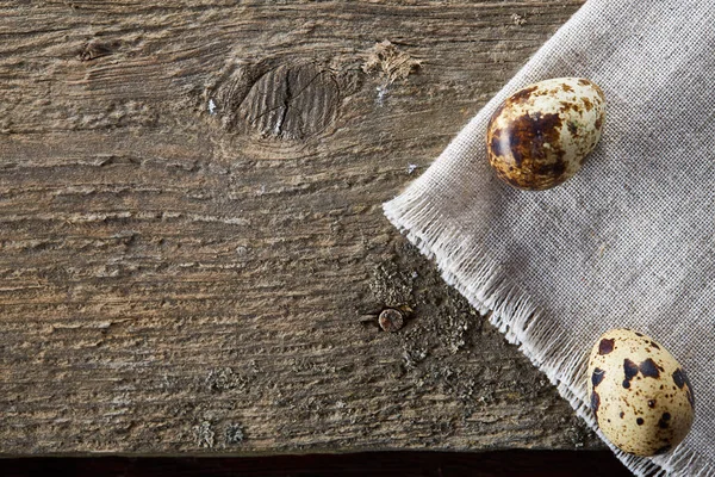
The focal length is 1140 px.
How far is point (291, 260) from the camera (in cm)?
30.7
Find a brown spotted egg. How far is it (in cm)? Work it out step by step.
Pixel: (639, 394)
Opposite edges: (609, 332), (667, 451)
Size in the image = sqrt((667 - 609)**2 + (451 - 332)**2) = 132 px
Physical size ~ 3.2 cm
Depth = focal length * physical size / size in the image = 1140 * 3.2 / 132 = 27.6 cm
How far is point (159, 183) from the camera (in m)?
0.31
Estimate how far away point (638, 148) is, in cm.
29.3
